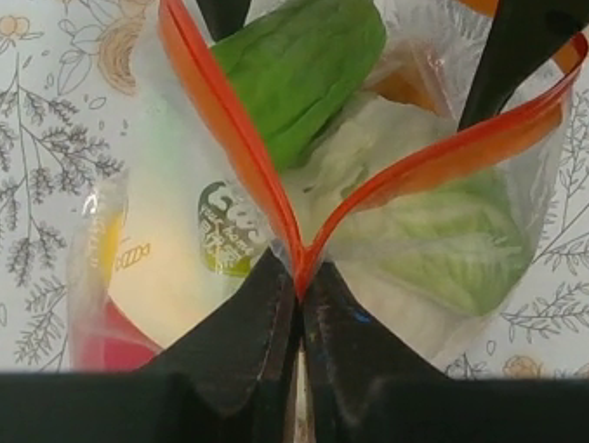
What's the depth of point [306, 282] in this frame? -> 0.117 metres
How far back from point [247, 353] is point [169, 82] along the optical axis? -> 0.084 metres
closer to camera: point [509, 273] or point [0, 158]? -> Point [509, 273]
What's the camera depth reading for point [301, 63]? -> 0.208 metres
